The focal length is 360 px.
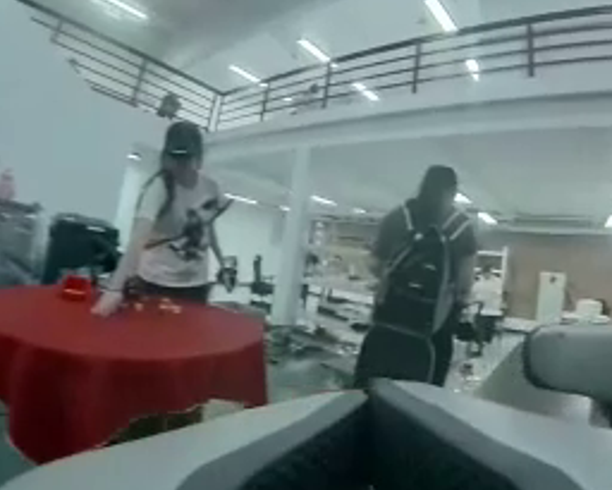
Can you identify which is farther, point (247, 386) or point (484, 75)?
point (484, 75)

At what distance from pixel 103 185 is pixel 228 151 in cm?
218.8

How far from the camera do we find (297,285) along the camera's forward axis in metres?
4.33

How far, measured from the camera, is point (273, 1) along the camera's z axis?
5217mm

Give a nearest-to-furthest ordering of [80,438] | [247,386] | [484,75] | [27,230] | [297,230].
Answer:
[80,438], [247,386], [27,230], [484,75], [297,230]

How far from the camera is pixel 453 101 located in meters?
3.01

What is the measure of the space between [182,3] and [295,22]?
7.663 ft

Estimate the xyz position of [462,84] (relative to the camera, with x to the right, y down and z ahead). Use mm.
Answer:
(1441, -1502, 2974)

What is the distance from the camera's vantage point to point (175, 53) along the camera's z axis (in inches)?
281.39

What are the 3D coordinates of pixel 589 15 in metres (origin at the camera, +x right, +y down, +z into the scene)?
(2.613, -2.155, 2.372)

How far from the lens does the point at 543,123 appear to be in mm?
2514

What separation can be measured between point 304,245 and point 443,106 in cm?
223.7

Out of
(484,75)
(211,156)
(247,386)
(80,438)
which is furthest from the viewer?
(211,156)

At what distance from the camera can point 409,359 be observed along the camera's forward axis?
1.39 meters

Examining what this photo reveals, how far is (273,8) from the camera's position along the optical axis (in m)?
5.26

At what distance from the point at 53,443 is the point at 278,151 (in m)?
4.20

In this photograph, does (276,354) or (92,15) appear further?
(92,15)

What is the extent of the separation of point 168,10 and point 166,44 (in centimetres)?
117.8

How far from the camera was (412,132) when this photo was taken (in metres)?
3.35

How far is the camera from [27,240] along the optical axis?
6.266 ft

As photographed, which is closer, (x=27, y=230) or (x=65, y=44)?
(x=27, y=230)

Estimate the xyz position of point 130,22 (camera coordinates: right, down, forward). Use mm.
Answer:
(-3940, -4673, 6767)

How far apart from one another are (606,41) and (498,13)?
3.926 feet
